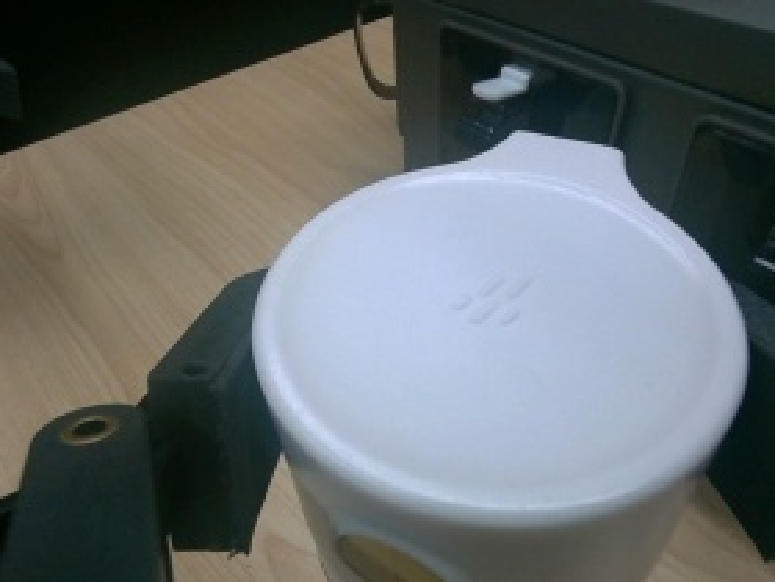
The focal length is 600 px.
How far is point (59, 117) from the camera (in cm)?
48.1
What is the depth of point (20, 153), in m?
0.418
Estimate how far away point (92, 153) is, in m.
0.415
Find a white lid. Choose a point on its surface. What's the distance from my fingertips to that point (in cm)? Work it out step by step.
Where the fingertips would meet: at (472, 301), depth ~ 11.2 cm
White lid: at (502, 350), depth ~ 7.6 cm
Ahead = object depth - fingertip depth = 7.6 - 11.2 = -3.6 cm
Right of the fingertips ~ 0.1 cm
Down from the fingertips ~ 0.4 cm
Straight-line distance = sqrt(ahead**2 + right**2 + down**2) = sqrt((-3.6)**2 + 0.1**2 + 0.4**2) = 3.6 cm
